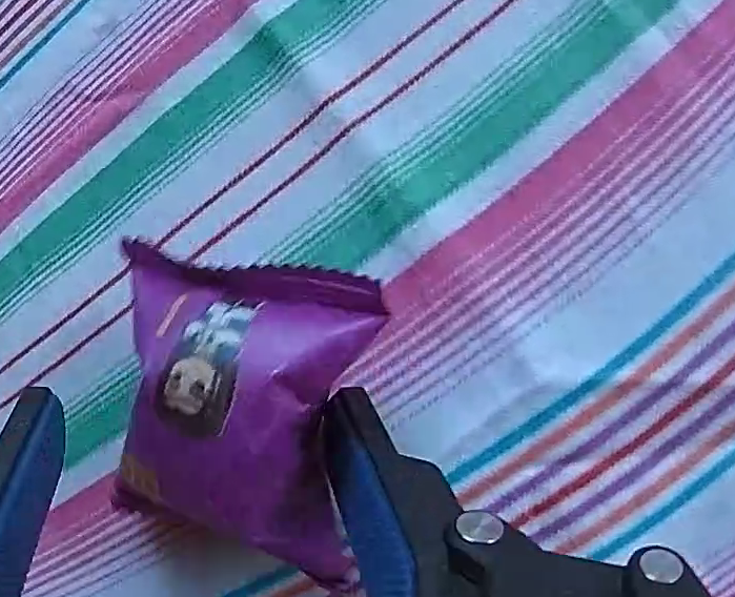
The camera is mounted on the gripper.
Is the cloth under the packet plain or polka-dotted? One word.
Striped
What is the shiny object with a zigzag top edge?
It is a sealed purple packet with a small picture on its front.
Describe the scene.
A purple sealed packet lies on a white cloth with colorful stripes. A gripper with black and blue fingers reaches in from the bottom, with one finger on each side of the packet.
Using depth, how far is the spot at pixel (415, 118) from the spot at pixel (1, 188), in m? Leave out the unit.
0.111
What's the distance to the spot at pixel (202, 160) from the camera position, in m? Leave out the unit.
0.140
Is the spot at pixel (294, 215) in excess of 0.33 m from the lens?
No
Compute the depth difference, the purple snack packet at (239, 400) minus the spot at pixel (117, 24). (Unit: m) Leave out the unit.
-0.045
